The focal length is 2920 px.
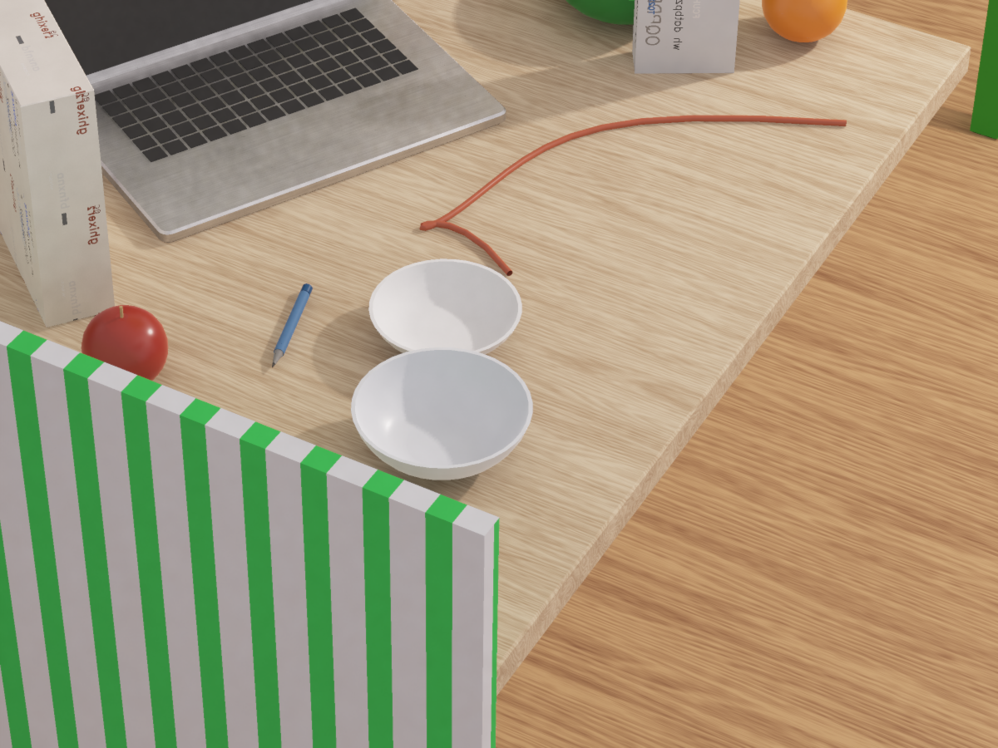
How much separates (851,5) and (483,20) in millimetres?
1592

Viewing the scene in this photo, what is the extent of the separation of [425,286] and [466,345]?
0.235 ft

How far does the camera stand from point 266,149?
8.151 ft

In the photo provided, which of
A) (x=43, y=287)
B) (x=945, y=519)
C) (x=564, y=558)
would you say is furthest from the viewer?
(x=945, y=519)

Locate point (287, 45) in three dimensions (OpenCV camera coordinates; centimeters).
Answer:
(-18.8, -29.3, 259.9)

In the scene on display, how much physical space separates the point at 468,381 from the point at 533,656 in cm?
98.8

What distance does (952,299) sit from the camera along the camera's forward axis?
3.657 meters

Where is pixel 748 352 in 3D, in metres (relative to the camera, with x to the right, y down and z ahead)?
(0.199, -0.017, 2.335)

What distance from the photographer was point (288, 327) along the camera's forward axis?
91.09 inches

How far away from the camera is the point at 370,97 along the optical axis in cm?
254.2

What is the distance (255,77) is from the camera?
2.561m

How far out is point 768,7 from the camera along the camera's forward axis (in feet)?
8.557

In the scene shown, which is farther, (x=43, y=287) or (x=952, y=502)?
(x=952, y=502)

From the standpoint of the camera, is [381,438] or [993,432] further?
[993,432]

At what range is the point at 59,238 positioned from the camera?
7.453 ft

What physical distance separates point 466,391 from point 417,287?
0.134 meters

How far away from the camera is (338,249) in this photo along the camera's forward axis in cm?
240.2
